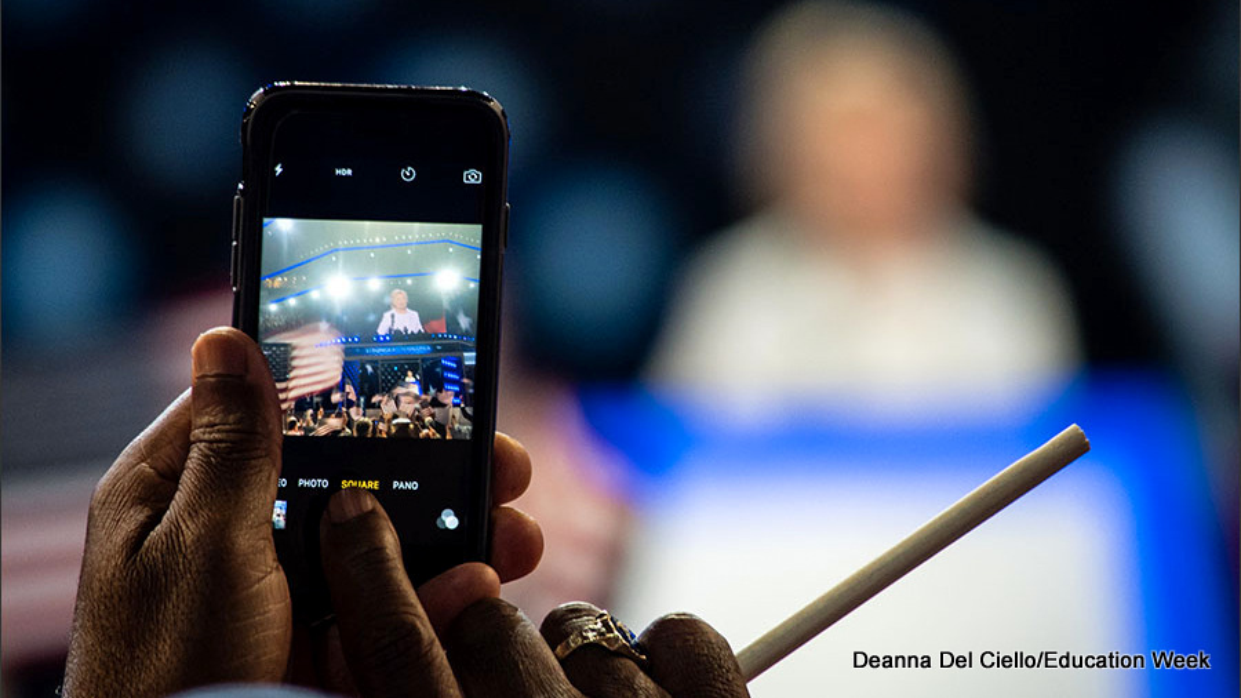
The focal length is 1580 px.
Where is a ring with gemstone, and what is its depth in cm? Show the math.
Position in the image: (601, 637)
Edges: (570, 633), (637, 643)
Apparent span = sqrt((637 - 570)^2 + (643 - 633)^2) = 68 px
True span ≈ 1.6 cm
Distance = focal length * true span / apparent span = 1580 * 1.6 / 68 = 37.2 cm
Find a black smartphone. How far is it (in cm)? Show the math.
Position in the image: (377, 306)
Edges: (364, 87), (414, 580)
Apparent span = sqrt((414 - 364)^2 + (580 - 87)^2) = 496 px
True span ≈ 14.1 cm
Distance = focal length * true span / apparent span = 1580 * 14.1 / 496 = 44.9 cm
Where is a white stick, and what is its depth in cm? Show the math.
Position in the image: (913, 549)
Edges: (742, 668), (1084, 436)
Apparent span = sqrt((1084 - 742)^2 + (668 - 436)^2) = 413 px
True span ≈ 9.5 cm
Distance = focal length * true span / apparent span = 1580 * 9.5 / 413 = 36.3 cm
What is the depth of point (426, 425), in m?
0.447
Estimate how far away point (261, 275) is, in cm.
44.3
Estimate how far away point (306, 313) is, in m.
0.445
